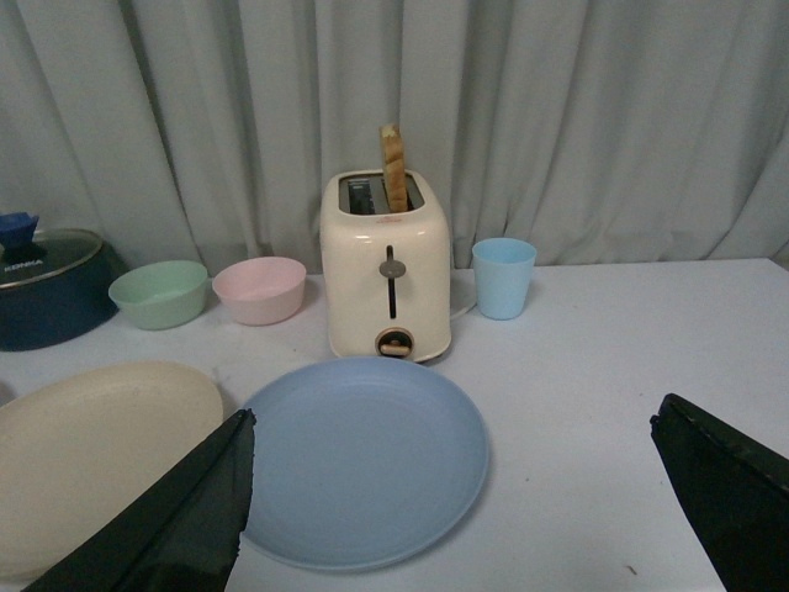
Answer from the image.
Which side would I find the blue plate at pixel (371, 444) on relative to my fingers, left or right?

left

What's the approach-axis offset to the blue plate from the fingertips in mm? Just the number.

241

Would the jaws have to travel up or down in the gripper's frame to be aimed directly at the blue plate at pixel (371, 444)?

down

